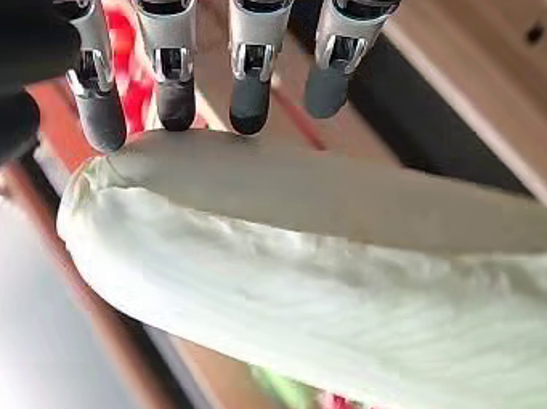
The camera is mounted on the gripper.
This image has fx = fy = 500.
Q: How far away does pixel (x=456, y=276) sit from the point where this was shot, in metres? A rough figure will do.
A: 0.16 m
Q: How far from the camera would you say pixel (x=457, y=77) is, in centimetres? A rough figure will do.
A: 51 cm
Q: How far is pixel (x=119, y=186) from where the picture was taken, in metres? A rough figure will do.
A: 0.17 m
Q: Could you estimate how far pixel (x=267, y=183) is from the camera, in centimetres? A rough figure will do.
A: 18 cm
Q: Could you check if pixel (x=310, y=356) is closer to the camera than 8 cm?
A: No
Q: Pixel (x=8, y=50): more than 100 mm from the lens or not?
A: No
